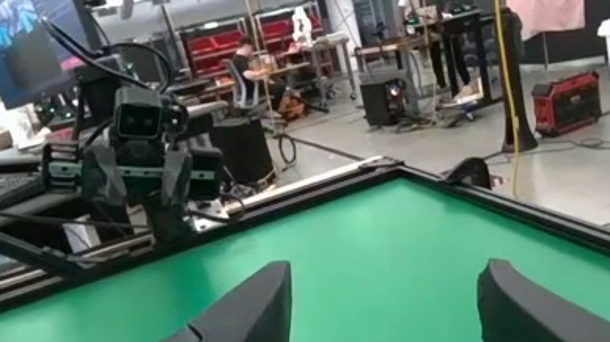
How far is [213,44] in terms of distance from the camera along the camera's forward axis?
14.611 feet

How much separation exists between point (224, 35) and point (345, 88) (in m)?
1.190

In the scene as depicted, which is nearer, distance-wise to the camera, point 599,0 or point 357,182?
point 357,182

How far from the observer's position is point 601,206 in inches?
79.59

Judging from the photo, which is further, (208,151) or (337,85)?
(337,85)

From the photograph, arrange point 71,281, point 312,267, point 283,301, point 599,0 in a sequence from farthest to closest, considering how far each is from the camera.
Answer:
point 599,0 > point 71,281 > point 312,267 > point 283,301

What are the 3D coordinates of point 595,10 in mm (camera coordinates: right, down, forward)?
(2184, -1214, 3722)

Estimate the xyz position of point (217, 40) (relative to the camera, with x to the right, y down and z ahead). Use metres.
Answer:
(-0.736, -1.117, 4.464)

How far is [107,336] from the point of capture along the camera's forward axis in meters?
0.437

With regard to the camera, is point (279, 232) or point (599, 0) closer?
point (279, 232)

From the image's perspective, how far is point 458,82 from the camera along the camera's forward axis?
378.6 cm

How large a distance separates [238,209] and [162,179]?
139 millimetres

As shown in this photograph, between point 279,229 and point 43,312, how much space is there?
0.832 feet

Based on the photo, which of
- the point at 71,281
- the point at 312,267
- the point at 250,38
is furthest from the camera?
the point at 250,38

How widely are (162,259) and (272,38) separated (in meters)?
4.222

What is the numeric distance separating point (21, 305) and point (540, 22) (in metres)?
3.950

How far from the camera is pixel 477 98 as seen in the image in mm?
3687

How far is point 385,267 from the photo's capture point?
0.445m

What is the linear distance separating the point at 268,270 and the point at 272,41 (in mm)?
4663

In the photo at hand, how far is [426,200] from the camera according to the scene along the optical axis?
56.2 centimetres

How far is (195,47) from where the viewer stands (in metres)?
4.418

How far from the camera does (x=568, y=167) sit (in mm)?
2480

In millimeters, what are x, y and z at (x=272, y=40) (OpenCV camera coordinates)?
(-276, -1160, 4605)
